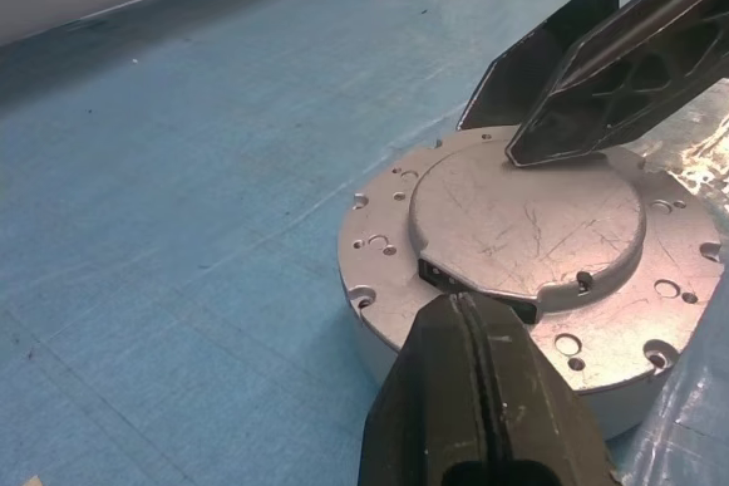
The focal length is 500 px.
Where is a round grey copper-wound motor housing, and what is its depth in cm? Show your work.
Position in the image: (595, 244)
Opposite edges: (343, 225), (700, 314)
Size in pixels = √((700 - 343)² + (314 - 225)²) = 368 px
Actual size ≈ 8.5 cm
Depth = focal length × actual size / size in pixels = 500 × 8.5 / 368 = 11.5 cm
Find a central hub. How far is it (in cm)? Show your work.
Position in the image: (547, 235)
Opposite edges: (410, 210), (641, 244)
Size in pixels = √((641 - 410)² + (244 - 210)²) = 233 px
Actual size ≈ 5.4 cm
Depth = focal length × actual size / size in pixels = 500 × 5.4 / 233 = 11.6 cm
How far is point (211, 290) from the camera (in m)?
0.173
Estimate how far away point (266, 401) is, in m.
0.139
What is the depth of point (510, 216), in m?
0.117
